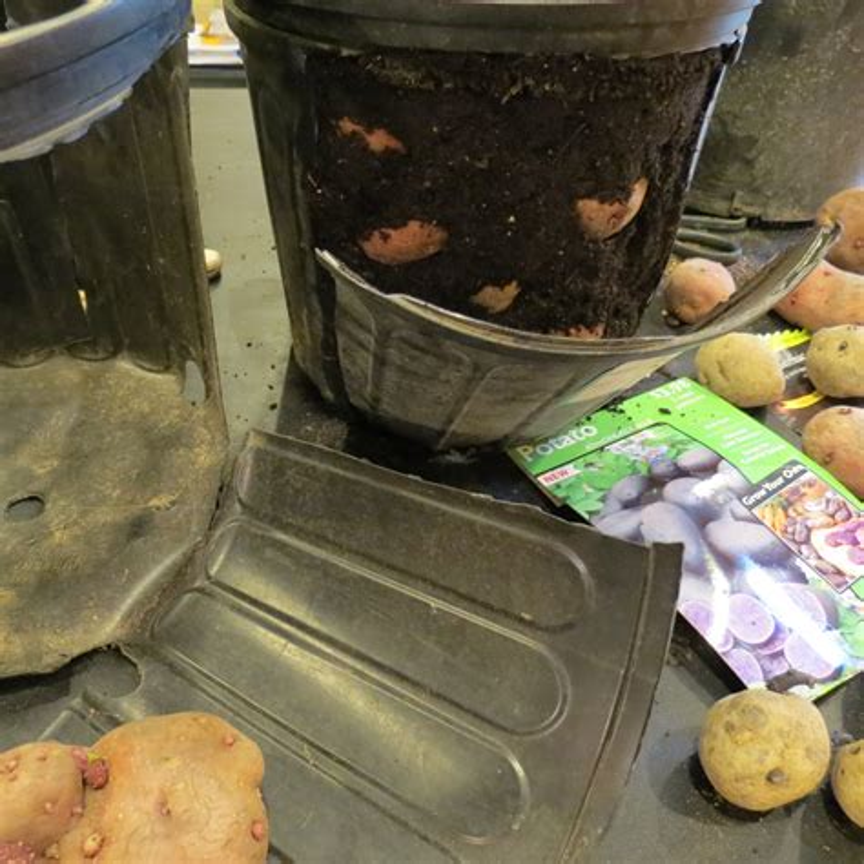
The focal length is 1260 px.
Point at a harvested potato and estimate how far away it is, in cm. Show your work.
Pixel: (764, 748)
Endpoints: (699, 746), (830, 751)
Apparent size = √((830 − 699)² + (751 − 746)²) = 131 px
Real size ≈ 6.1 cm
Distance = focal length × real size / apparent size = 1260 × 6.1 / 131 = 58.7 cm
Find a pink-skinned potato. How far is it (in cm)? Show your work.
Pixel: (403, 243)
Endpoints: (361, 248), (447, 236)
Apparent size = √((447 − 361)² + (248 − 236)²) = 87 px
Real size ≈ 4.3 cm
Distance = focal length × real size / apparent size = 1260 × 4.3 / 87 = 62.3 cm
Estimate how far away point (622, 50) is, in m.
0.568
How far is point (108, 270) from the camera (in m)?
0.751
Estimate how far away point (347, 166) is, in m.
0.614
